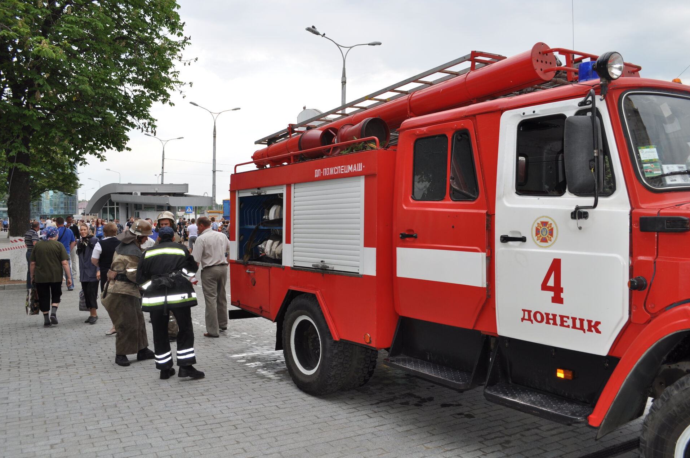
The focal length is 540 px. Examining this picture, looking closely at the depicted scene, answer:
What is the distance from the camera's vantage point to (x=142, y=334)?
7.18 m

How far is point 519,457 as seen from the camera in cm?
413

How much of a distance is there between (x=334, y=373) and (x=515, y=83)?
10.3 feet

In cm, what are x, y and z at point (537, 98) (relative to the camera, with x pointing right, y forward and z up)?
(132, 371, 89)

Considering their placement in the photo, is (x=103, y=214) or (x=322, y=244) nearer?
(x=322, y=244)

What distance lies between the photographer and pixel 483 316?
4003 millimetres

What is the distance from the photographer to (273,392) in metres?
5.81

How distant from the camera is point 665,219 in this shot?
3017mm

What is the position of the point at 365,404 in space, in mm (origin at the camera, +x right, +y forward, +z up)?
(205, 5419, -1749)

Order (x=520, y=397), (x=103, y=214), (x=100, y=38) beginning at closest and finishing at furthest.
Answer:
(x=520, y=397)
(x=100, y=38)
(x=103, y=214)

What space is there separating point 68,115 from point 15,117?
1240 millimetres

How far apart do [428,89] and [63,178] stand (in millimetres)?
16276

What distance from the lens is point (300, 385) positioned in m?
5.75

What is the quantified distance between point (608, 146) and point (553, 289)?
962 millimetres

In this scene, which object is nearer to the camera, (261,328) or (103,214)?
(261,328)

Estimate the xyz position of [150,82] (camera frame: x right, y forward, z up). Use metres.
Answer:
(-5.92, 16.51, 4.47)

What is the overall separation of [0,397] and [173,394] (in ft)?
5.71

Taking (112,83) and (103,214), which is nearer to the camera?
(112,83)

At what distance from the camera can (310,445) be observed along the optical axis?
435 centimetres

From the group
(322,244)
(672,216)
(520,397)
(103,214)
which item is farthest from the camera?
(103,214)

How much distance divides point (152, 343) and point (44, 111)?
385 inches

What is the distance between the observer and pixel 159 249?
253 inches

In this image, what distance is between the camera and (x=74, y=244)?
1338cm
